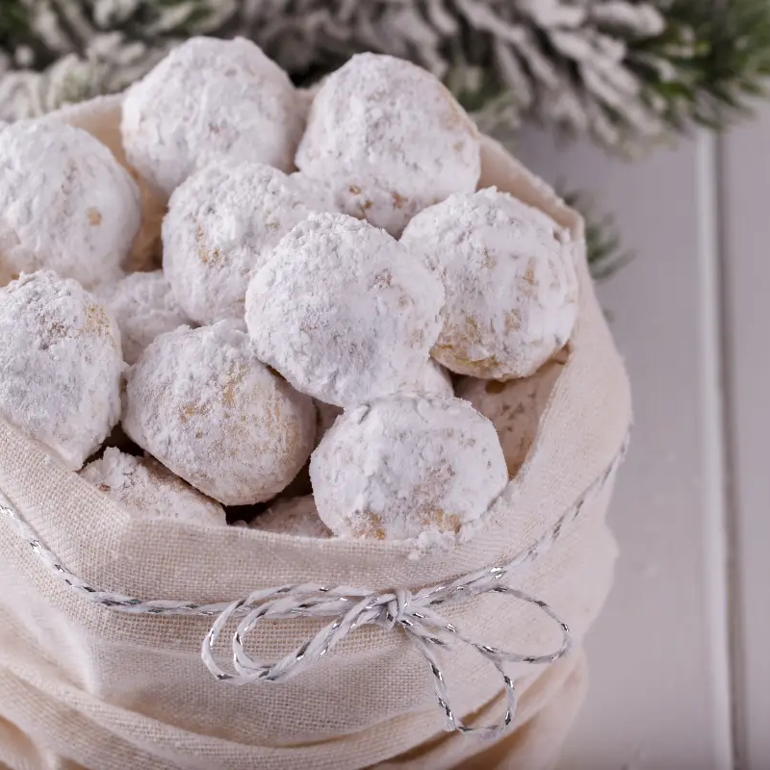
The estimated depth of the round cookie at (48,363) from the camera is 280 millimetres.
